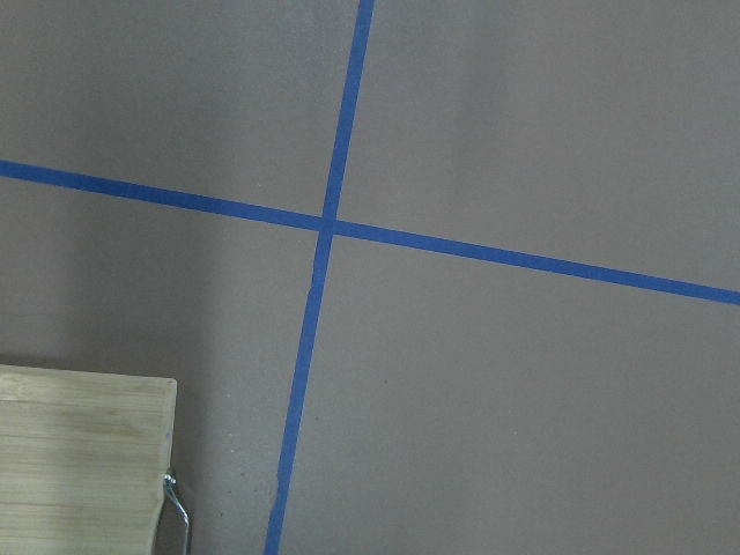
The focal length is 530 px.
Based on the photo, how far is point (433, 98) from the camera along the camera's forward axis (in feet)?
1.208

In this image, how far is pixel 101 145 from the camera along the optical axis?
0.343 m

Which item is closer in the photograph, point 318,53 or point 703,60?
point 318,53

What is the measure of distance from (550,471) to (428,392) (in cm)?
11.6

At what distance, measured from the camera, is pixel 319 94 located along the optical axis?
0.358 metres

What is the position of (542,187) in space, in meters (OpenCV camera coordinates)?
(0.124, -0.063, 0.384)

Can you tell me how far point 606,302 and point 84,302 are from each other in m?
0.367

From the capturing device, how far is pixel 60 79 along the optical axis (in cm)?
33.7

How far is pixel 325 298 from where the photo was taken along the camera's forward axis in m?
0.371

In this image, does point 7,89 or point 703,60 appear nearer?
point 7,89

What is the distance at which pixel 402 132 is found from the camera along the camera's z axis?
36.7 centimetres

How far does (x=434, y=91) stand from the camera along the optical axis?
0.368 meters

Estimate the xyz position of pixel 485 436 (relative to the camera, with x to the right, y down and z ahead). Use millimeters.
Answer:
(85, 119, 395)

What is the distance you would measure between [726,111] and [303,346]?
1.175 feet

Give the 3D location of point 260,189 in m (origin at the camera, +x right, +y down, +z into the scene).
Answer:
(-0.074, -0.058, 0.359)

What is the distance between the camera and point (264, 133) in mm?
356

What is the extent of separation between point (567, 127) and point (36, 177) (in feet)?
1.179

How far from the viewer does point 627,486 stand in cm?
41.4

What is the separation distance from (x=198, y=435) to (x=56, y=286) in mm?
136

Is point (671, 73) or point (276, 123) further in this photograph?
point (671, 73)

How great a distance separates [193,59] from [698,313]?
409mm
